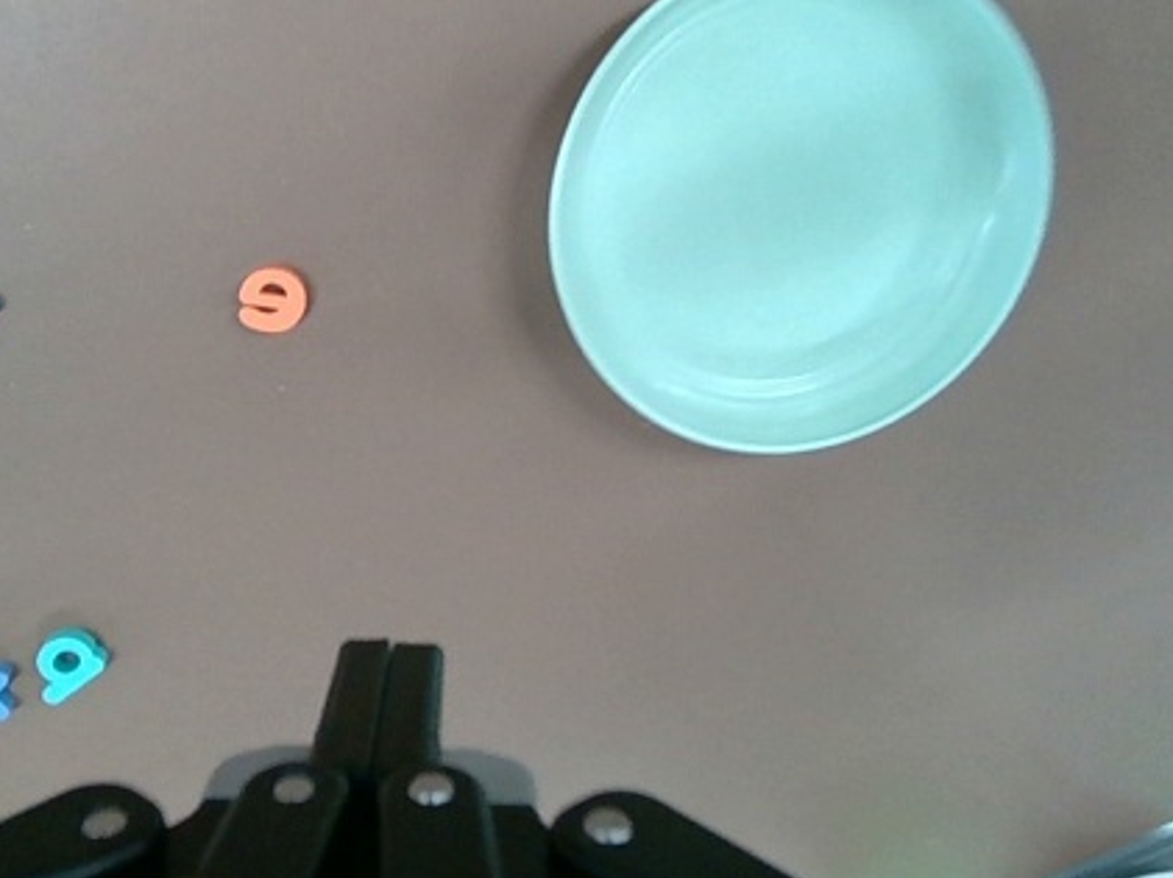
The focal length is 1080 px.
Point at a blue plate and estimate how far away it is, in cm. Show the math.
Position in the image: (803, 185)
Edges: (610, 384), (994, 0)
Span in pixels = √((994 − 610)² + (384 − 0)²) = 543 px
True span ≈ 20.0 cm
Distance = focal length × true span ÷ span in pixels = 1080 × 20.0 ÷ 543 = 39.8 cm
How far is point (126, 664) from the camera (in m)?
0.467
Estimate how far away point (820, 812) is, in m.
0.531
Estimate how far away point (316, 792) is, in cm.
11.6
